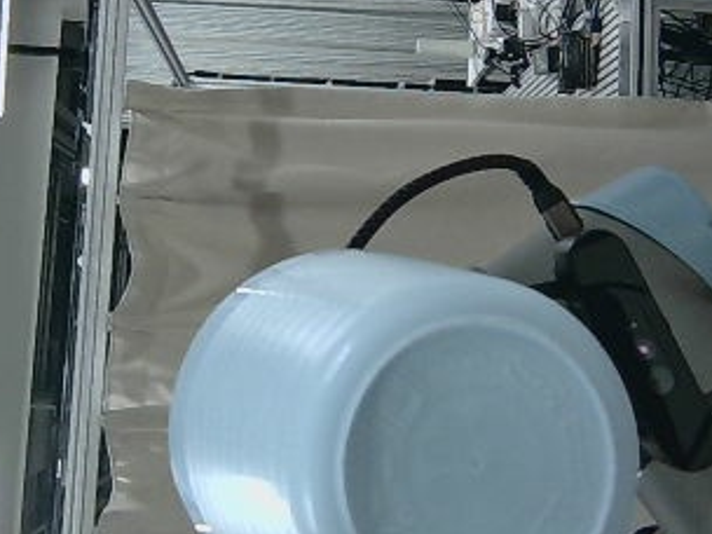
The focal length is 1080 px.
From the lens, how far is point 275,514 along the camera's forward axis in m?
0.216

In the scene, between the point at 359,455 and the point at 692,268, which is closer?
the point at 359,455

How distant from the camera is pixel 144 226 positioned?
1.878 m

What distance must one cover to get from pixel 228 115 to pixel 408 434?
1730 millimetres

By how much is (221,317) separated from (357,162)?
1621mm

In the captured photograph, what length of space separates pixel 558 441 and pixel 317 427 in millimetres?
45

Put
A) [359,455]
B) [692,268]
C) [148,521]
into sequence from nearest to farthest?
[359,455]
[692,268]
[148,521]

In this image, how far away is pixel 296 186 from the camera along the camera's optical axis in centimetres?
188.2

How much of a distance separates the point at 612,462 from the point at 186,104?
1750mm

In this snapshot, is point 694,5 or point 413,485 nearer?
point 413,485

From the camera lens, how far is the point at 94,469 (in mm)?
1840

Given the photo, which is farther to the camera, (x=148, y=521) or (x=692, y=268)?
(x=148, y=521)

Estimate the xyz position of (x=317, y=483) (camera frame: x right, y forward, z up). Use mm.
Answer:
(-7, 198, -39)

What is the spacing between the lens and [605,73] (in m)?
2.034

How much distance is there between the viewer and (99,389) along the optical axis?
183.8 cm

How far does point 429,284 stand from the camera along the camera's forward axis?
20.7 cm

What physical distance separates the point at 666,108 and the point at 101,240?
1.014 metres

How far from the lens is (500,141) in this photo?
1898 mm

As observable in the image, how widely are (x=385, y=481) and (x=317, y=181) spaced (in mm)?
1693

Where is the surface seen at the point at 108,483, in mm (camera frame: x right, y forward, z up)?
(-427, 1894, -373)

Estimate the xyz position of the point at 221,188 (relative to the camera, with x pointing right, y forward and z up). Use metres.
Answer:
(-0.234, 1.876, 0.137)

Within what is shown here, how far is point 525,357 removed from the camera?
0.668ft

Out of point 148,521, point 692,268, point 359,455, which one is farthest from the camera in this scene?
point 148,521
